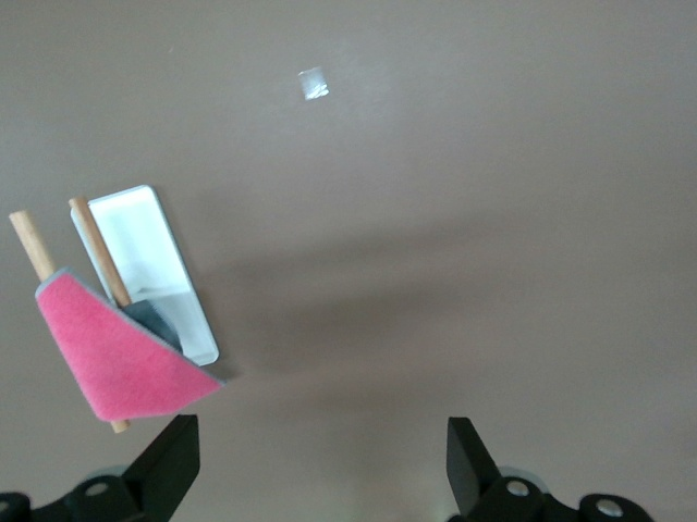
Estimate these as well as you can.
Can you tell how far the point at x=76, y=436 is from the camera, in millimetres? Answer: It's about 602 millimetres away.
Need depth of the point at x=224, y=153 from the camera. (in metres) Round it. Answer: I'd estimate 0.50 metres.
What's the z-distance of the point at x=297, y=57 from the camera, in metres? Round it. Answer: Maybe 0.47 metres.
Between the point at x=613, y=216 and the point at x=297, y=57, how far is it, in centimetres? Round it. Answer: approx 42 centimetres
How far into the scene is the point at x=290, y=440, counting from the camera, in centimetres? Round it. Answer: About 60 centimetres from the camera.
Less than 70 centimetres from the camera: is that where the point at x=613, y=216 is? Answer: yep
